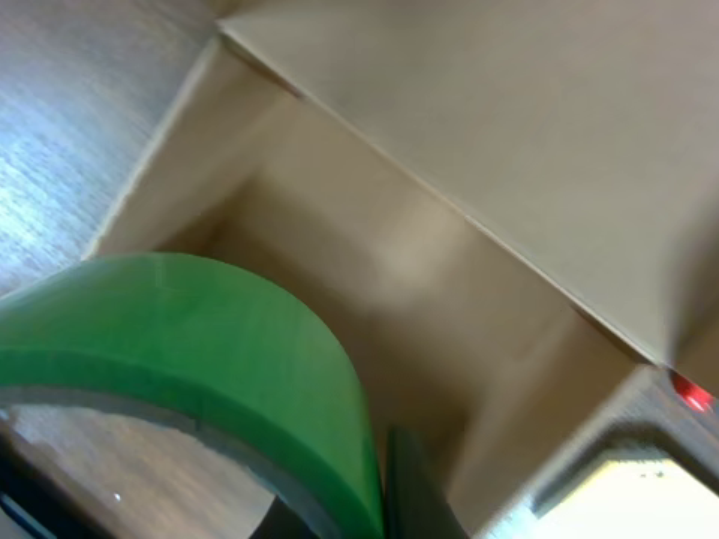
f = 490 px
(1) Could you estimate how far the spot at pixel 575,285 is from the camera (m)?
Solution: It's roughly 0.162 metres from the lens.
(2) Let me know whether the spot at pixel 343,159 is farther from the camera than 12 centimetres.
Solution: Yep
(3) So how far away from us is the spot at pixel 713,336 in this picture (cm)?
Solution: It's 15.3 centimetres away.
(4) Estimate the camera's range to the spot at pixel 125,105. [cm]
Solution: The depth is 29.0 centimetres.
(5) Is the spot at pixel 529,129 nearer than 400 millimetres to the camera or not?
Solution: Yep
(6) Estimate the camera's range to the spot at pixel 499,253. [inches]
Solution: 10.3 inches from the camera.
